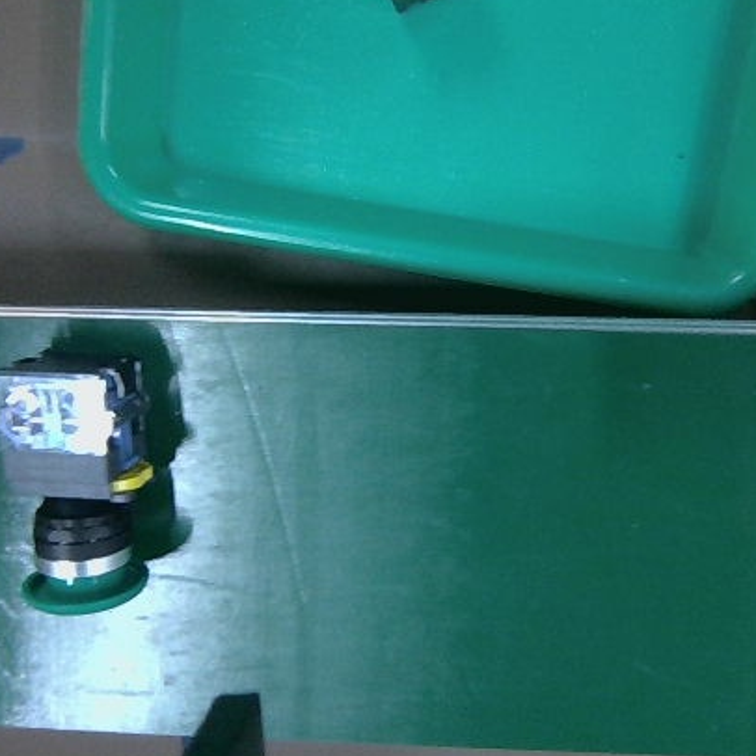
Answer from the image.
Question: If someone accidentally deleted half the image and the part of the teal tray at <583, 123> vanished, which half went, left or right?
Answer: right

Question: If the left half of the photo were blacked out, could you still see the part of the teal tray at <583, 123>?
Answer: yes

